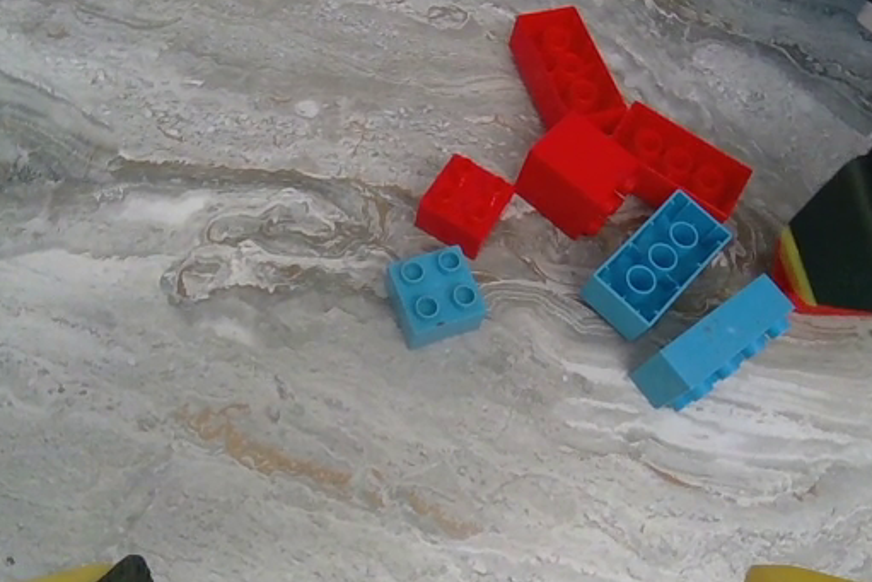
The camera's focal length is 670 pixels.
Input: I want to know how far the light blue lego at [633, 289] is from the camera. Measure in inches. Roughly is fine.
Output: Roughly 11 in.
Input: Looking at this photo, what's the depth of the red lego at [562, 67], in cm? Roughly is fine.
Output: Roughly 31 cm.
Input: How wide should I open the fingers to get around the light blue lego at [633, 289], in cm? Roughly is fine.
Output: Roughly 3 cm.
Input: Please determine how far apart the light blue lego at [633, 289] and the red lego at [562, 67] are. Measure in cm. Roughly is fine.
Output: Roughly 12 cm.
